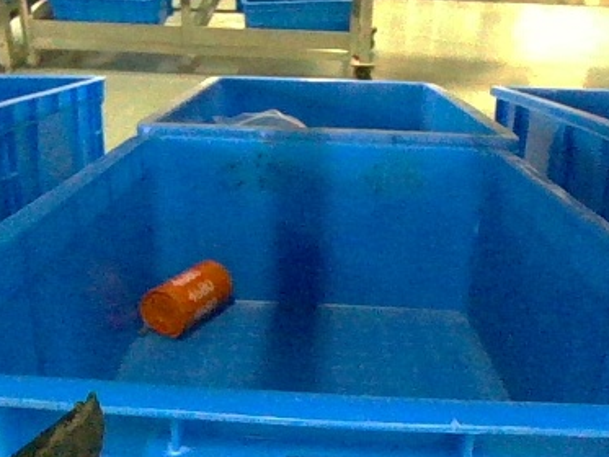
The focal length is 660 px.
Operator: What's the camera's distance to the spot at pixel column 262, row 190? In cm, please.
Robot: From the viewpoint of this photo, the spot at pixel column 262, row 190 is 59.1 centimeters away.
Operator: What's the camera depth reading for the spot at pixel column 479, row 443? In cm, please.
Robot: Seen from the camera, the spot at pixel column 479, row 443 lies at a depth of 18.3 centimeters.
Operator: depth from camera for the spot at pixel column 330, row 297
In cm, please.
Robot: Judging by eye, the spot at pixel column 330, row 297 is 61.9 centimeters from the camera.
Operator: So how far away from us is the spot at pixel column 474, row 348 in this picture? In cm, please.
Robot: From the lens, the spot at pixel column 474, row 348 is about 55.6 centimeters away.
Operator: What's farther from the viewpoint: the spot at pixel column 222, row 338 or the spot at pixel column 451, row 444?
Robot: Comparing the spot at pixel column 222, row 338 with the spot at pixel column 451, row 444, the object at greater depth is the spot at pixel column 222, row 338.
Operator: Give me the range from the camera to the spot at pixel column 97, row 224. In cm, please.
Robot: Along the camera's viewing axis, the spot at pixel column 97, row 224 is 43.8 centimeters out.
Operator: how far away is the spot at pixel column 479, row 443 from the spot at pixel column 330, row 297
In cm, please.
Robot: Straight-line distance, the spot at pixel column 330, row 297 to the spot at pixel column 479, row 443: 43.6 centimeters.
